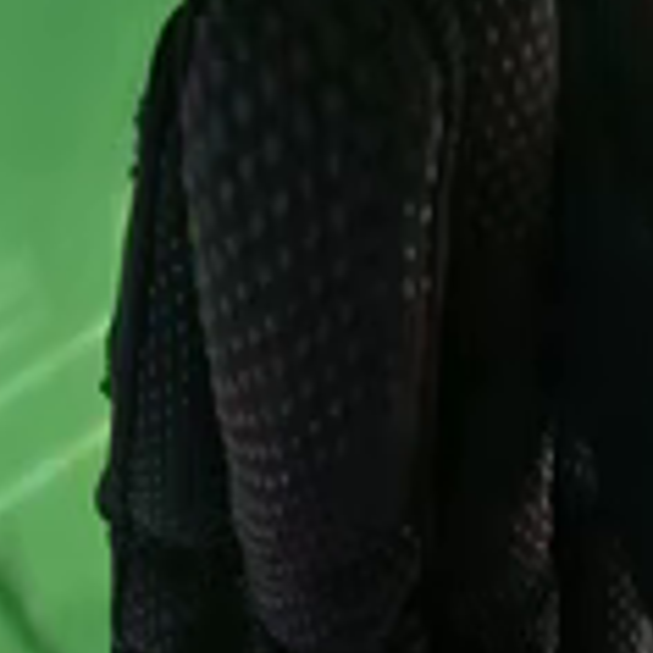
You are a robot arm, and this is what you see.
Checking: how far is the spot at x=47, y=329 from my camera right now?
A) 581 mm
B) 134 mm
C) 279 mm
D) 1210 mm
D
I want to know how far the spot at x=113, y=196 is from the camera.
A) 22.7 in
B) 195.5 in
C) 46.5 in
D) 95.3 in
C
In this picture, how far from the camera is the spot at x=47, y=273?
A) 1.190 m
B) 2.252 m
A
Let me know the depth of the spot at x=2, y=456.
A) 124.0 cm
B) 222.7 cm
A
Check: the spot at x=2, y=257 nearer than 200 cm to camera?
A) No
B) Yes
B
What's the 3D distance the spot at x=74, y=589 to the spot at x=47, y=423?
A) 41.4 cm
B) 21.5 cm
B
